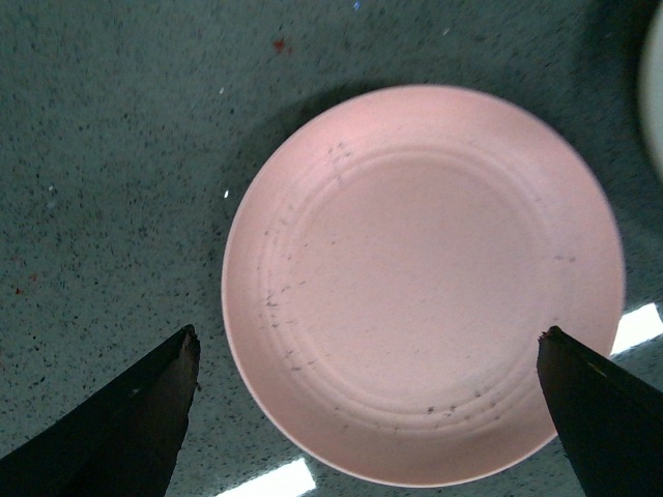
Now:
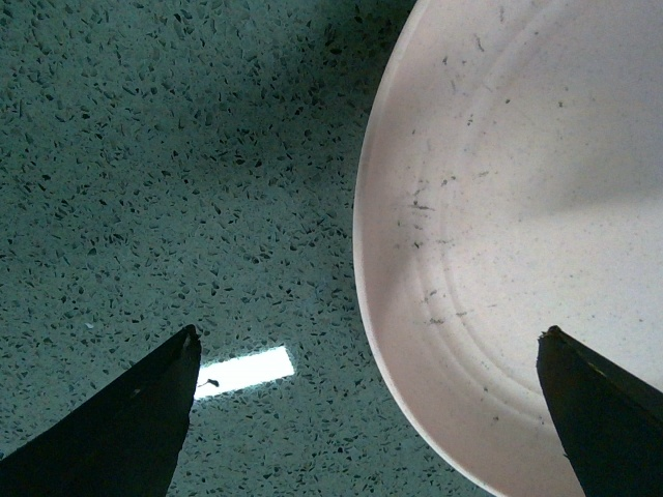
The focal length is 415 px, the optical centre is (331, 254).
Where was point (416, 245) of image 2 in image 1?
[276, 326]
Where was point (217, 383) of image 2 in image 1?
hidden
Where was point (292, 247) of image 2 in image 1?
[209, 338]
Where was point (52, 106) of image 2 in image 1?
[78, 281]
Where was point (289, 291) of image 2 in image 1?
[211, 363]
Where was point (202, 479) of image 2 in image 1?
out of view
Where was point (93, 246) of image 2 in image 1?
[99, 353]
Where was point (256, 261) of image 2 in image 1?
hidden
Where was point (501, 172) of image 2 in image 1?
[313, 280]
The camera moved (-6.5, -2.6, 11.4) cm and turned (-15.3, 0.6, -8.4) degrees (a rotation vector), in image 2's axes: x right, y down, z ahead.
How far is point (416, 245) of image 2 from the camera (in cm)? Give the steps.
Same point in image 1: (276, 326)
Lens distortion: small
Corrected for the turn = (276, 326) rotated by (15.3, -0.6, 8.4) degrees = (270, 206)
Parallax in x = 270 - 416 = -146 px
Pixels from centre = 270 - 331 = -61 px
Depth = (focal length · move right - pixels from centre · move ahead) / parallax = (415 · (-6.5) - (-61) · 11.4) / (-146) = (-2697.5 - (-695.4)) / (-146) = -2002.1 / (-146) = 13.7 cm
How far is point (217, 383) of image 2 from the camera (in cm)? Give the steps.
Same point in image 1: hidden, so can't triangulate
Depth ≈ 15.6 cm
